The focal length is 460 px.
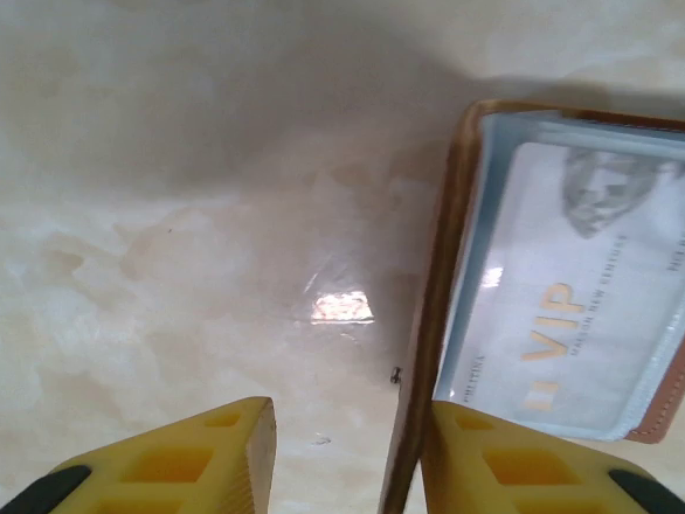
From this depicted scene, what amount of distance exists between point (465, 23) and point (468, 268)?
0.064 m

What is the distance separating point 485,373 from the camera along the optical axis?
5.62 inches

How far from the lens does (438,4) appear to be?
112 millimetres

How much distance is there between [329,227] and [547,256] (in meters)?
0.063

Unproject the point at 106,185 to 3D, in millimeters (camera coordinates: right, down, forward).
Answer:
(-70, -21, 137)

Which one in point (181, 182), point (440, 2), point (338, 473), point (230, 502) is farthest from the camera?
point (338, 473)

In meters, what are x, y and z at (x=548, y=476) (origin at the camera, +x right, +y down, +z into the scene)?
(0.031, 0.033, 0.069)

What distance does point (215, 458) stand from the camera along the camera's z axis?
6.7cm

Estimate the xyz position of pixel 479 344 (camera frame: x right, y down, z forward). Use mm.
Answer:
(42, 26, 140)

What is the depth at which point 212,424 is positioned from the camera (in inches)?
3.08

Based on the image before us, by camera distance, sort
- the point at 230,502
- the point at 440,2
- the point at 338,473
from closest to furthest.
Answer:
the point at 230,502, the point at 440,2, the point at 338,473

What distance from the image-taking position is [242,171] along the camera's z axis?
0.435 feet

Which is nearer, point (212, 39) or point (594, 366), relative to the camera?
point (212, 39)

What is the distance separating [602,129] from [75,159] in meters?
0.146

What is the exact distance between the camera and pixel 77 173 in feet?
0.445

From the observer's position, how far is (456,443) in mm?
72

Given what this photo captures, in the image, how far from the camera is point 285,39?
11.7 cm

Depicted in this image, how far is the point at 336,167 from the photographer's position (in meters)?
0.131

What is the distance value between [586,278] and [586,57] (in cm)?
5.9

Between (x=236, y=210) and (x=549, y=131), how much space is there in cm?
8.9

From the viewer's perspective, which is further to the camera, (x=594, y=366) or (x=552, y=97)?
(x=594, y=366)

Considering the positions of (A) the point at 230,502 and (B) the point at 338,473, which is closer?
(A) the point at 230,502
